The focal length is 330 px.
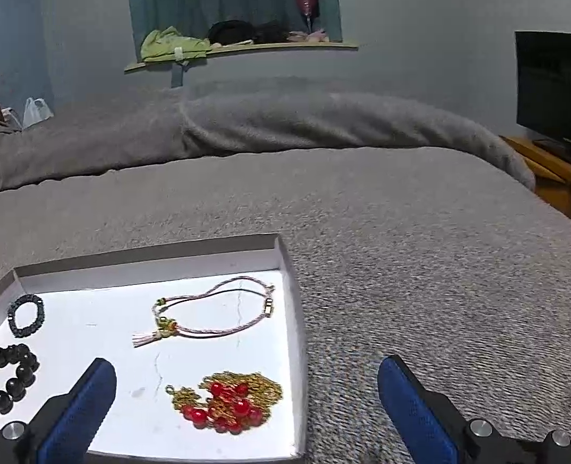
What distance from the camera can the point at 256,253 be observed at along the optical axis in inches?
10.81

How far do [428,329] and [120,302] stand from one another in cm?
24.8

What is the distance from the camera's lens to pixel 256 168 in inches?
22.63

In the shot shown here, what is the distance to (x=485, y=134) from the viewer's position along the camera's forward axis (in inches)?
25.17

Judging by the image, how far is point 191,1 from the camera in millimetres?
2200

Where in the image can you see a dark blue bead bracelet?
(26,315)

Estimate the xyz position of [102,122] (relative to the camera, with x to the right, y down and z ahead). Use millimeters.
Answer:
(-552, -359, 862)

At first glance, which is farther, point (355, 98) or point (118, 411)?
point (355, 98)

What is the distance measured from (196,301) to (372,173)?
0.375 m

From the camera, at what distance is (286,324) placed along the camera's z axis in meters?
0.219

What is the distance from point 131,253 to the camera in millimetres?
269

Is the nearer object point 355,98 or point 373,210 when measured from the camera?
point 373,210

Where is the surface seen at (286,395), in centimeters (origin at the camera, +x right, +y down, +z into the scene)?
(0.2, 9.1, 16.7)

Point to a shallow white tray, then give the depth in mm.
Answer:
[152,255], 271 mm

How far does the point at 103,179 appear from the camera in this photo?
0.638m

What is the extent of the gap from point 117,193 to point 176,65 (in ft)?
6.072

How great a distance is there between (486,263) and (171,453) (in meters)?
0.299

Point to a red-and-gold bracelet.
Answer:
(229, 402)

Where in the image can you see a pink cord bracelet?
(216, 314)

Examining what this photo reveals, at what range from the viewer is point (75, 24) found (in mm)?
1708

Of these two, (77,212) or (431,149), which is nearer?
(77,212)
